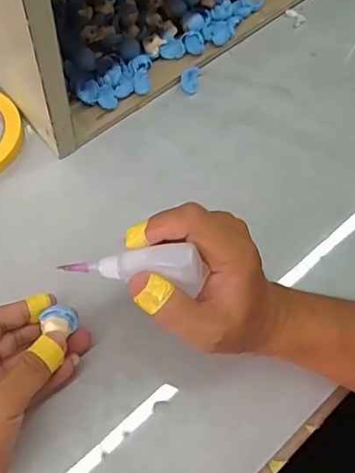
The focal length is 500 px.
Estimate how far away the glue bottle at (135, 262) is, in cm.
32.6
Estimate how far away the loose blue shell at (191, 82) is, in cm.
54.6
